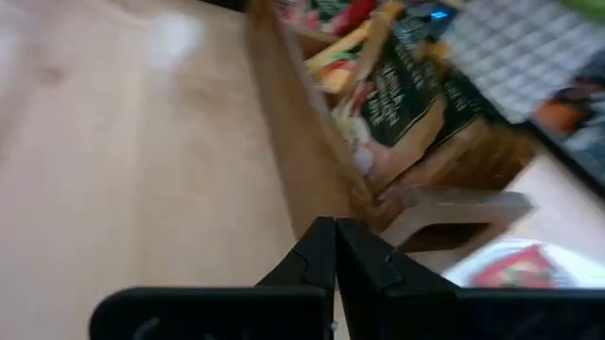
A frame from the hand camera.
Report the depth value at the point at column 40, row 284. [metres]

The depth of the point at column 40, row 284 is 0.090 metres.

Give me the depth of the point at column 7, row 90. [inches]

The distance from the camera to the point at column 7, row 90 is 5.1 inches.

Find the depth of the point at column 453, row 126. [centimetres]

Relative to the camera, the point at column 453, row 126 sits at a depth of 10.2 centimetres.

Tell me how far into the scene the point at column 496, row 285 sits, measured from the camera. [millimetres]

The camera sees the point at column 496, row 285 at a depth of 163 millimetres.

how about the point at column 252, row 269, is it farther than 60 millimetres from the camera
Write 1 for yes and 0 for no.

1

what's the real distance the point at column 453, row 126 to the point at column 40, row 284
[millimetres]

The distance from the point at column 453, row 126 to the point at column 40, row 284 is 139 millimetres.

